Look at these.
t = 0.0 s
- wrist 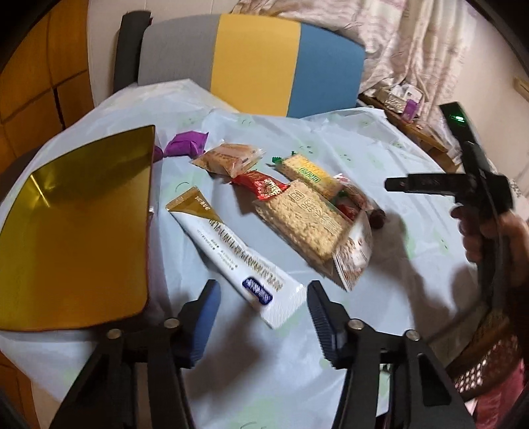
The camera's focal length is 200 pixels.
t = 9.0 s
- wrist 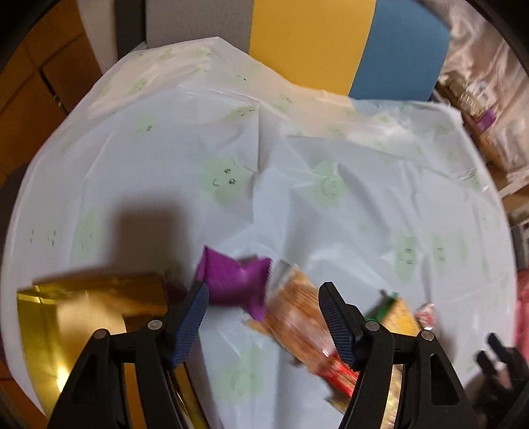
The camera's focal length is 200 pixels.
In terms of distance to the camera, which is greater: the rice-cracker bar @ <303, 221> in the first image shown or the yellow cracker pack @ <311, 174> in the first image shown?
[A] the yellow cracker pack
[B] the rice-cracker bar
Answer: [A]
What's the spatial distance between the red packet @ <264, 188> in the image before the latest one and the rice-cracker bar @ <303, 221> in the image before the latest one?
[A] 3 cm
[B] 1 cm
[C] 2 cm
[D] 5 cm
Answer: [D]
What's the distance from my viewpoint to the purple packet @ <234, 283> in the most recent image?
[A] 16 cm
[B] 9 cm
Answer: [A]
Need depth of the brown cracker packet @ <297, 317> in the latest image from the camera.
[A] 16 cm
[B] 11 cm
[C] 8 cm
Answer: [A]
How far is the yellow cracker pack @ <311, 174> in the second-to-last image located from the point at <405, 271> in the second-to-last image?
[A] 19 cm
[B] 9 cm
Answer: [A]
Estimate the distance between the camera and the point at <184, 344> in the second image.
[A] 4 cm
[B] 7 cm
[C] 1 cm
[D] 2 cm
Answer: [B]
